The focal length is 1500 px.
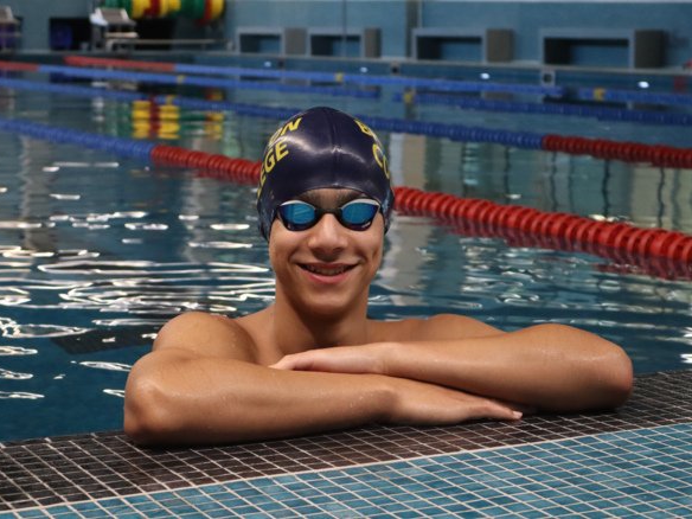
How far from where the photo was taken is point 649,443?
2827 mm

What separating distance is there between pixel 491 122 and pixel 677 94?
4454 millimetres

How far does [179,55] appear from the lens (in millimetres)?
30349

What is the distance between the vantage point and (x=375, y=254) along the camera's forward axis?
297 centimetres

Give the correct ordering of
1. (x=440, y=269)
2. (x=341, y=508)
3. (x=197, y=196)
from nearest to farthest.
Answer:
(x=341, y=508)
(x=440, y=269)
(x=197, y=196)

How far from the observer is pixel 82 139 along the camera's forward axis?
12.6 m

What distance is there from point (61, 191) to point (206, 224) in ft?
5.85

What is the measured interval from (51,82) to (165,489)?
21138 millimetres

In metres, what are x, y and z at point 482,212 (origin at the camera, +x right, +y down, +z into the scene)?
(0.75, -0.26, 8.17)

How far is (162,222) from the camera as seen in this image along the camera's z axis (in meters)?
7.94

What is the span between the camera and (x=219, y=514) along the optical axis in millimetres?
2373

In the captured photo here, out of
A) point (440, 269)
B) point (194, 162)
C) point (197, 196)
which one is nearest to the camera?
point (440, 269)

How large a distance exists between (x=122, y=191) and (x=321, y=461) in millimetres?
6872

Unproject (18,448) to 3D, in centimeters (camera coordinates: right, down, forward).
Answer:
(-62, 36, 281)

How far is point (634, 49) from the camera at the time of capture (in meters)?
20.7

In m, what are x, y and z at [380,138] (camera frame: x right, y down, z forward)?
(0.31, -1.09, 13.39)

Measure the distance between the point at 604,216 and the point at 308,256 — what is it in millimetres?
5567

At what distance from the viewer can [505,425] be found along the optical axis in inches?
118

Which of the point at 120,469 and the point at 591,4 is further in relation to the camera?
the point at 591,4

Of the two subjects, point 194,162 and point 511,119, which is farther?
point 511,119

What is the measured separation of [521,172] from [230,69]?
1503 centimetres

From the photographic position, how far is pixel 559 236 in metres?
7.62

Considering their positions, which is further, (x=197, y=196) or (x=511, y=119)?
(x=511, y=119)
